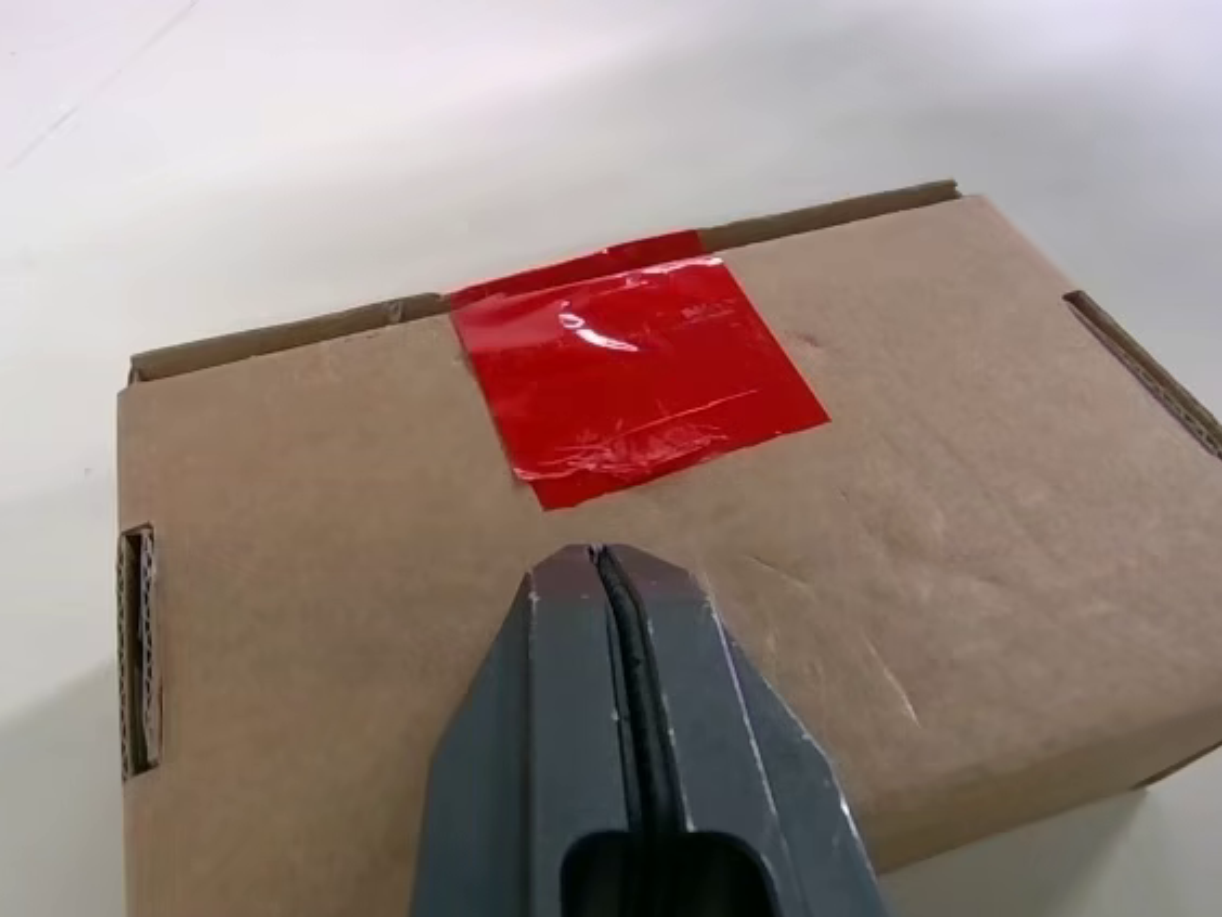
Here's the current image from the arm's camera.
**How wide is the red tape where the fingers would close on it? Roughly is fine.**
Just about 4 cm.

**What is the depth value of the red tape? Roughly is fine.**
Estimated at 12 cm.

